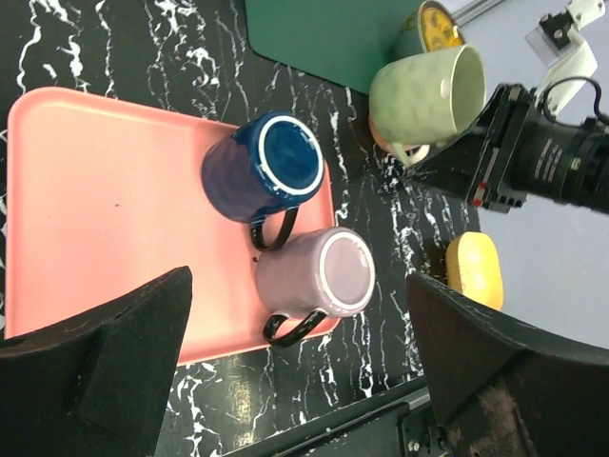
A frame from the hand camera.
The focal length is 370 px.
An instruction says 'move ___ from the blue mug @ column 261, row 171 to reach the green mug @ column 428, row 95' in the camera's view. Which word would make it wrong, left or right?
left
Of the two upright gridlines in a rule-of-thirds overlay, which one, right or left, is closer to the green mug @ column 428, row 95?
right
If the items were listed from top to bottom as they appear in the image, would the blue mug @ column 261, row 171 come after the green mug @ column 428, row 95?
yes
